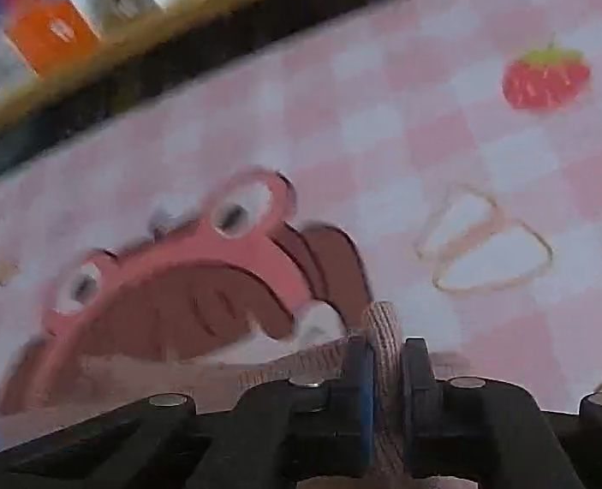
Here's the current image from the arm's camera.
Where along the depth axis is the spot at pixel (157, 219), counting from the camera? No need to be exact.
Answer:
303 mm.
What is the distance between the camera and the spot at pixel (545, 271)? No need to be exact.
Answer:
192 mm.
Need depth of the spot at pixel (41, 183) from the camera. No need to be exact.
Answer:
390 mm.
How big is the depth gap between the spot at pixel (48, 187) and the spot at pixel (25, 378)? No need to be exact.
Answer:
100 mm.
